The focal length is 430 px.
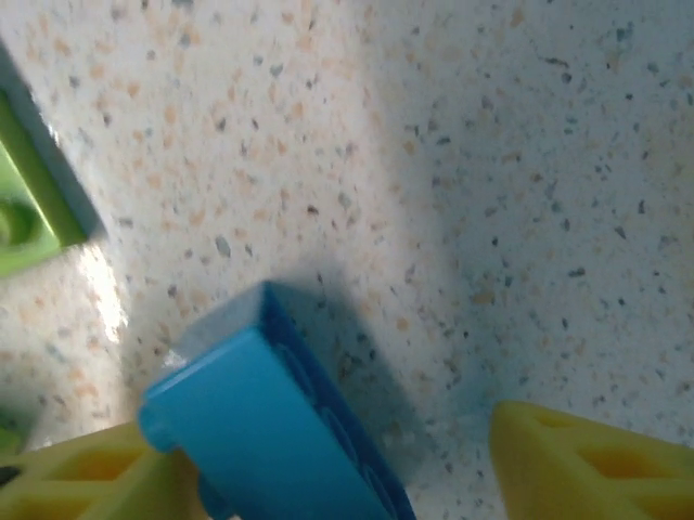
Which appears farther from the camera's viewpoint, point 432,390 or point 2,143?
point 432,390

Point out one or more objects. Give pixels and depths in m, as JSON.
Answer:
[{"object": "blue brick", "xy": [271, 424], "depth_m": 0.066}]

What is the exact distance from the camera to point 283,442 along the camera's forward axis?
67 mm

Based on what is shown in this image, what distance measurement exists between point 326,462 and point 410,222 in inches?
2.00

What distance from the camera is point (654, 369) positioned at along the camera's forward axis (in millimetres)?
109

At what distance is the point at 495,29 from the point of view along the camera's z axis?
8.8cm

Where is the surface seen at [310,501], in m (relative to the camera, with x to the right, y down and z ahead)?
(-0.006, 0.040, 0.070)

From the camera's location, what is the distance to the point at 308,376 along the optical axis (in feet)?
0.259

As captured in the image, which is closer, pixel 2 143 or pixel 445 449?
pixel 2 143

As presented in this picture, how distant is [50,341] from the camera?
0.086m

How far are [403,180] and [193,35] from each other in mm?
50

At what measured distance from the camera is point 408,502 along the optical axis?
3.80 inches

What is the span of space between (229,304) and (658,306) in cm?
10.5

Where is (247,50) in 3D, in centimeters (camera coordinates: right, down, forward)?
(-2.0, -4.2, 8.2)

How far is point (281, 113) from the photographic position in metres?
0.085

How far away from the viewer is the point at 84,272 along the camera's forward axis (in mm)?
85
